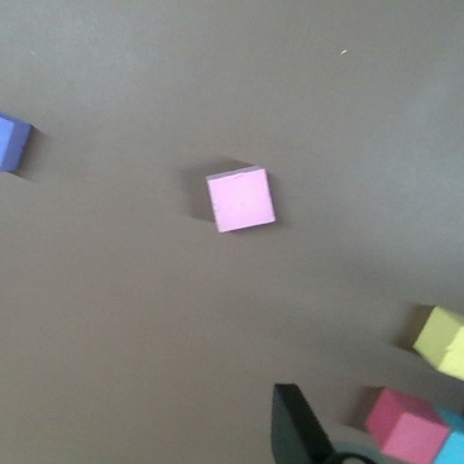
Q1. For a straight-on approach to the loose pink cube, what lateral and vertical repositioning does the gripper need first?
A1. Move the gripper 10.0 cm right and 5.8 cm up.

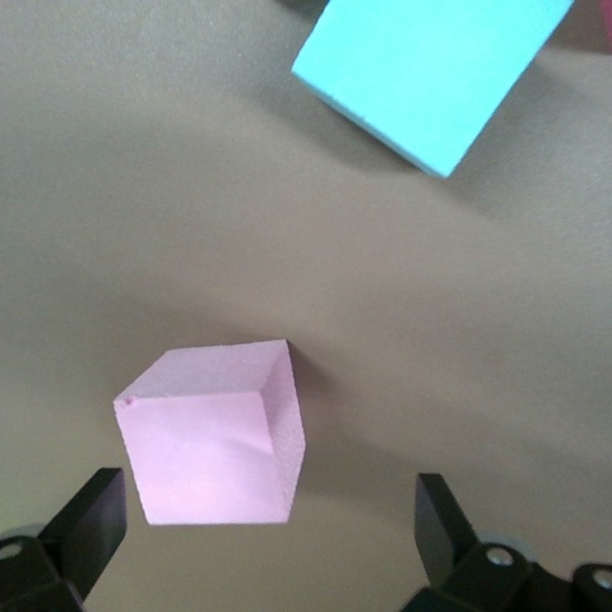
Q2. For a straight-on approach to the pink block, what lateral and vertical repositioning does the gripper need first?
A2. Move the gripper 2.3 cm left and 1.1 cm up.

